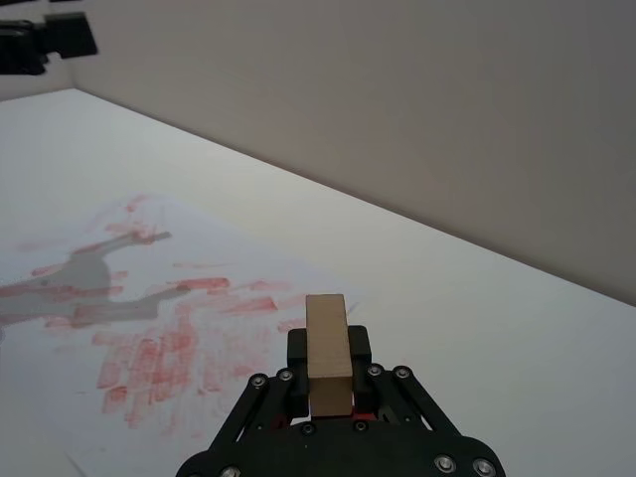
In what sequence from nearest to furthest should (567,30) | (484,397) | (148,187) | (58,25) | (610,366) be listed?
(58,25) < (484,397) < (610,366) < (567,30) < (148,187)

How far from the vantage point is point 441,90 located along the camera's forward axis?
0.37 metres

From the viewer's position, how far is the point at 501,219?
1.241 ft

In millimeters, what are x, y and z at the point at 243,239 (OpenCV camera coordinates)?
(-73, 1, 379)

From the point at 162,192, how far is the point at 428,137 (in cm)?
30.0

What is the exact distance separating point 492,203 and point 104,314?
0.35 m

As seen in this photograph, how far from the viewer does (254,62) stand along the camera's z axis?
0.48 metres

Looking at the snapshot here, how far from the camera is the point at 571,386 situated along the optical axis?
26.2 centimetres

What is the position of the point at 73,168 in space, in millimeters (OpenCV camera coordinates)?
(-313, -89, 491)

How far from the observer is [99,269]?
0.34 metres

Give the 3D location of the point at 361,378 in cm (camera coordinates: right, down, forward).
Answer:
(1.5, 5.2, 14.4)

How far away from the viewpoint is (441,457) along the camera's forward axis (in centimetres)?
9.8

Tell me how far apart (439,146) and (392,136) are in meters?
0.05

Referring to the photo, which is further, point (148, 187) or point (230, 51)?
point (230, 51)

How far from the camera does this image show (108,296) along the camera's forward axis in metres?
0.31

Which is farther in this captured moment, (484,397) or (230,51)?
(230,51)

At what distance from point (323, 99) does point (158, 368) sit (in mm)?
324

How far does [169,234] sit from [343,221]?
17.5 centimetres

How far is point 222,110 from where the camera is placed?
0.54 m

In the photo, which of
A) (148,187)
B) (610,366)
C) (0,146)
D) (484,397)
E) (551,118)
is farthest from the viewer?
(0,146)

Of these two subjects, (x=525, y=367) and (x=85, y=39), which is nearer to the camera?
(x=85, y=39)

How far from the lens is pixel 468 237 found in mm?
402

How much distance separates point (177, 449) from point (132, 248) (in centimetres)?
20.5
